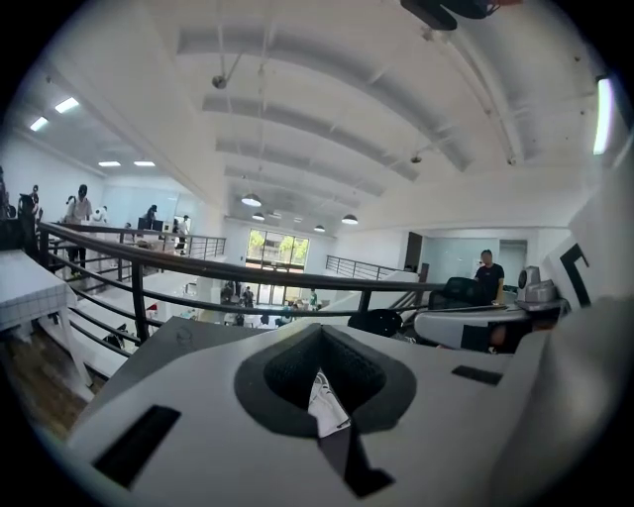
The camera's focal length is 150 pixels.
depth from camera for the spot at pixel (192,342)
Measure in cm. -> 40.3
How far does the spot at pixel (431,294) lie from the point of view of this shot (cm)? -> 109.3
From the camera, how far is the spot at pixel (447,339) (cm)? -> 9.3
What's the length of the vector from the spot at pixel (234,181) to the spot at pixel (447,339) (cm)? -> 647.5
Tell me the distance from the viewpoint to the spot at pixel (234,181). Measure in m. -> 4.943
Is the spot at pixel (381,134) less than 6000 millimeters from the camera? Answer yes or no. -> Yes
